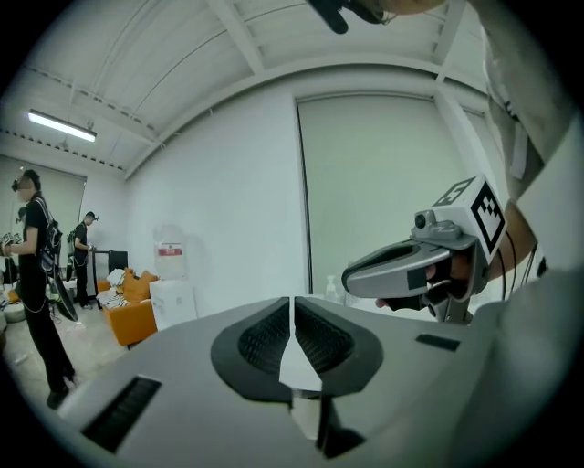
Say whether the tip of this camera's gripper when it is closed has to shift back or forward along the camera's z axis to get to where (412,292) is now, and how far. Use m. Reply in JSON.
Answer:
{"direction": "back", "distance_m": 0.020}

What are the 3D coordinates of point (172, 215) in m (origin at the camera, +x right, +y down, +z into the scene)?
(-1.339, -0.196, 1.269)

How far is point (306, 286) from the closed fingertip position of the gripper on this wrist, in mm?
841

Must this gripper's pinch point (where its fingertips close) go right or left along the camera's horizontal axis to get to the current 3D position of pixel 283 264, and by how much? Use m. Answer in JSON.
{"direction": "left", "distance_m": 0.064}

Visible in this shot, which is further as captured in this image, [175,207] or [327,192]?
[175,207]

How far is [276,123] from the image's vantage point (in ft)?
3.294

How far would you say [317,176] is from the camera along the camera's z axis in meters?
1.054

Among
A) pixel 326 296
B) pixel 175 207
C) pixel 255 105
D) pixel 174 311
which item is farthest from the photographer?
pixel 175 207

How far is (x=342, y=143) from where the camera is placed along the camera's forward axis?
1.021 meters

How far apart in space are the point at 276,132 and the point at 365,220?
1008 mm

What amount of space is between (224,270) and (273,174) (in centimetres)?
83.3

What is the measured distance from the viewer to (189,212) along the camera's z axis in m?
1.183

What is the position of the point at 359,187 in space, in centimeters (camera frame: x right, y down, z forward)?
(51.4, -34.3, 96.9)

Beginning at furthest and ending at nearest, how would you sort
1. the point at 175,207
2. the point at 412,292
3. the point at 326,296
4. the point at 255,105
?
the point at 175,207 > the point at 255,105 > the point at 326,296 > the point at 412,292

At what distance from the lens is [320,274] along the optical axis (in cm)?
98.1

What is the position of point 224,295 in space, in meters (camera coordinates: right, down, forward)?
(-0.538, 0.508, 0.993)

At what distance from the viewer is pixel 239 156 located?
106.7cm

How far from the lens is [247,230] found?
98.1 cm

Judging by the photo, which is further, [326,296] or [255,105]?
[255,105]

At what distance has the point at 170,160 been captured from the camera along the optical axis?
142.7 cm

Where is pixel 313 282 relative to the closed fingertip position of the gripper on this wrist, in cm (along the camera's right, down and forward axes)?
(15.3, 32.0, 87.5)

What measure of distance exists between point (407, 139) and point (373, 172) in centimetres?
53.2

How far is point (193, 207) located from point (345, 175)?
1.398 m

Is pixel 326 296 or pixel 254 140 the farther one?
pixel 254 140

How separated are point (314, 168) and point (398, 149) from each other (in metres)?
0.764

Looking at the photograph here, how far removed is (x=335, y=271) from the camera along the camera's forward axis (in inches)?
37.80

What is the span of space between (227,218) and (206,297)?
0.731 meters
